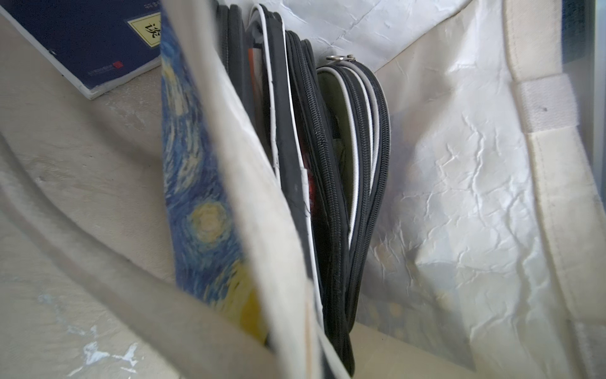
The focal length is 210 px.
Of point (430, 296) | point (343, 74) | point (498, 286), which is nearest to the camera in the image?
point (343, 74)

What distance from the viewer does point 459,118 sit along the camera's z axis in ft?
0.58

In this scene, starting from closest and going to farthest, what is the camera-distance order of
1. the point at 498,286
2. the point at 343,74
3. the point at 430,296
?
the point at 343,74 → the point at 498,286 → the point at 430,296

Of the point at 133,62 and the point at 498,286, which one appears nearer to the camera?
the point at 498,286

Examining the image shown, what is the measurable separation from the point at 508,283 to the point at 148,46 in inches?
15.98

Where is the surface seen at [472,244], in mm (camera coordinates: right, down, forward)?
(155, 49, 184)

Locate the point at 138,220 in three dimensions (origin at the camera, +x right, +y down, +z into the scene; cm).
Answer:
(-15.1, 3.3, 20.4)

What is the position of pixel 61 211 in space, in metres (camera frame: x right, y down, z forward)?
(-0.190, 0.021, 0.172)

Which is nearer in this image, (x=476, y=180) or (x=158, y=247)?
(x=476, y=180)

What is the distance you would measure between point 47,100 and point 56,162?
0.167 ft

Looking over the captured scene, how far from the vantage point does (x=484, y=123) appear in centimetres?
16.9

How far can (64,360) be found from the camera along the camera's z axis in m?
0.16

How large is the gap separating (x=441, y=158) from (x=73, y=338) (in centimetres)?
33.3

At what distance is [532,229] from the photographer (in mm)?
162

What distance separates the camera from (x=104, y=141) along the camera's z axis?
199 millimetres

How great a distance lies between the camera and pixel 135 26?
230 mm

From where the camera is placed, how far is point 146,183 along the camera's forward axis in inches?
8.47

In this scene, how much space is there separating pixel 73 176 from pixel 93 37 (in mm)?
128

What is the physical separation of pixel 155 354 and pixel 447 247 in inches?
11.14

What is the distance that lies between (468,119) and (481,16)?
0.07 m

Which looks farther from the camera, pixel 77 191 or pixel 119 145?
pixel 119 145

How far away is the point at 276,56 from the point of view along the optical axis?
0.398 feet

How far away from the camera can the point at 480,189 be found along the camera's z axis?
177 mm
